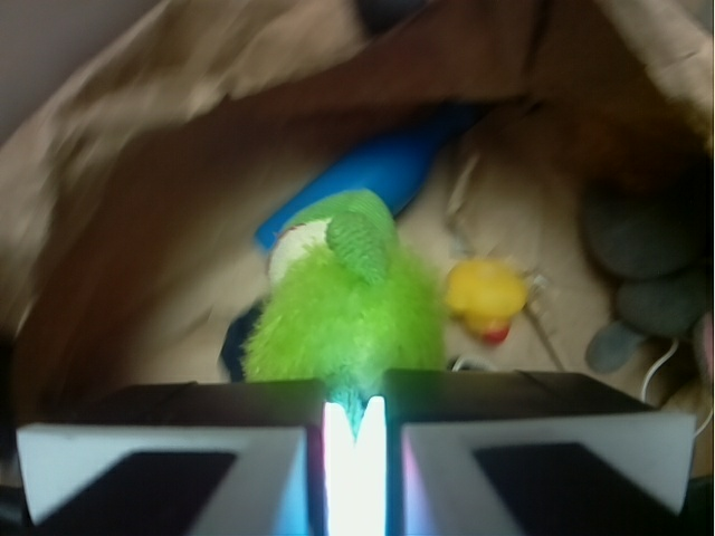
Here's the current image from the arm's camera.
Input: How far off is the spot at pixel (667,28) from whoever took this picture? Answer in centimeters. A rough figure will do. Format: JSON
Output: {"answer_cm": 6}
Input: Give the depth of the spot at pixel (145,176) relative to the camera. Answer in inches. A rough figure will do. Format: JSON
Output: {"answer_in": 4}
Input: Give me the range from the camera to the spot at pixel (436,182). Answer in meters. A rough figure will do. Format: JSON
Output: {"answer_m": 0.16}
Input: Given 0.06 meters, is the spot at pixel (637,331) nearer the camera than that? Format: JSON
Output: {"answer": false}
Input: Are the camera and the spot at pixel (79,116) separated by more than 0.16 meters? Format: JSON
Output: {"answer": false}
